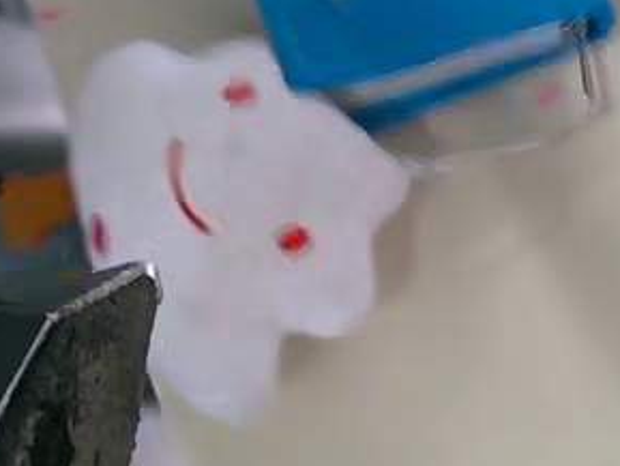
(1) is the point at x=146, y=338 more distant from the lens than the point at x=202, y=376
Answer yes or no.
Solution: no
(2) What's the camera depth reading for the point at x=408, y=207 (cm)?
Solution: around 21.3cm
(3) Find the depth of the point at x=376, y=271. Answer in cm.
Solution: around 20.8cm
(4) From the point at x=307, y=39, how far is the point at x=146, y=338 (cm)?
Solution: around 12.3cm
